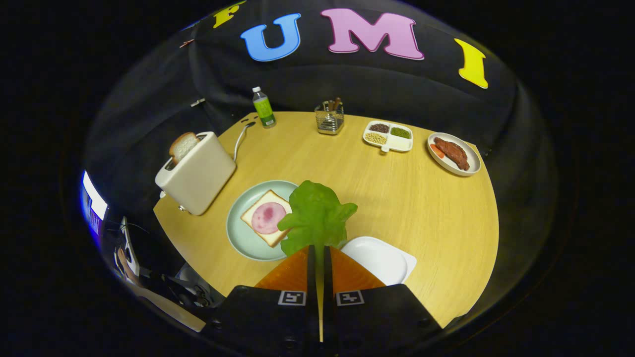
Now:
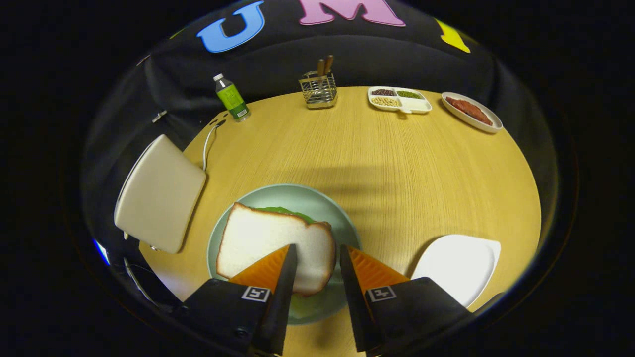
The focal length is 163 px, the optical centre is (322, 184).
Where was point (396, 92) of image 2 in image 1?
[390, 128]
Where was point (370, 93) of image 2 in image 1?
[368, 127]
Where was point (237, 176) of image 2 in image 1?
[257, 173]
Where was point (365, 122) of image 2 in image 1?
[353, 152]
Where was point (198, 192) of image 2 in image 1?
[227, 178]
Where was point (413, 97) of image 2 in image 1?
[402, 135]
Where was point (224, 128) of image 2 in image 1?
[253, 130]
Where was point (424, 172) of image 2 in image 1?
[374, 195]
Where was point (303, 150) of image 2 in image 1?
[304, 165]
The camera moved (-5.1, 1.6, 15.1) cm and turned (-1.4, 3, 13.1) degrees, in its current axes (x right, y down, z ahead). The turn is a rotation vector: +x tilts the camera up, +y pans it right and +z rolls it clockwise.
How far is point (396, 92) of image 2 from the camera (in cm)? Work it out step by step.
In image 1: (390, 128)
Lens distortion: too large to triangulate
Estimated depth ≈ 32.8 cm
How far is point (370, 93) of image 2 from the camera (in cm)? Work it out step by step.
In image 1: (368, 127)
Lens distortion: too large to triangulate
Estimated depth ≈ 34.7 cm
